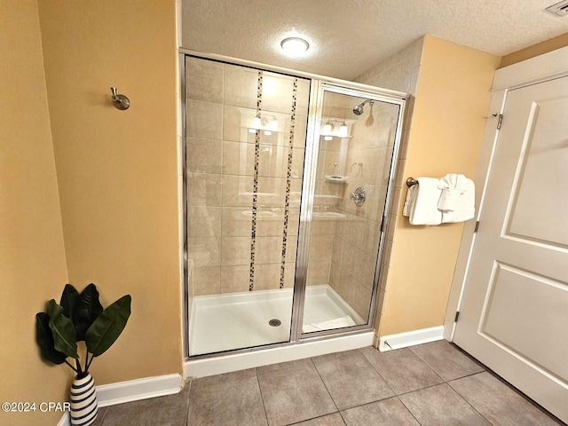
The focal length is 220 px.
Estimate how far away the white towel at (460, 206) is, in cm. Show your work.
Opposite edges: (470, 180), (470, 219)
Real span ≈ 28.9 cm
Span in the image = 219 − 180 = 39 px
Distance = focal length × real span / span in the image = 220 × 28.9 / 39 = 163.0 cm
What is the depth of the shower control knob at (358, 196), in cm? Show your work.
Opposite edges: (358, 187), (358, 206)
Real span ≈ 18.4 cm
Span in the image = 206 − 187 = 19 px
Distance = focal length × real span / span in the image = 220 × 18.4 / 19 = 213.1 cm
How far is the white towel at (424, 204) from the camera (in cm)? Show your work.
Opposite edges: (420, 177), (420, 225)
Real span ≈ 34.0 cm
Span in the image = 225 − 177 = 48 px
Distance = focal length × real span / span in the image = 220 × 34.0 / 48 = 155.8 cm
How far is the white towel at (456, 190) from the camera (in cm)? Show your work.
Opposite edges: (453, 173), (453, 211)
Real span ≈ 26.6 cm
Span in the image = 211 − 173 = 38 px
Distance = focal length × real span / span in the image = 220 × 26.6 / 38 = 154.0 cm
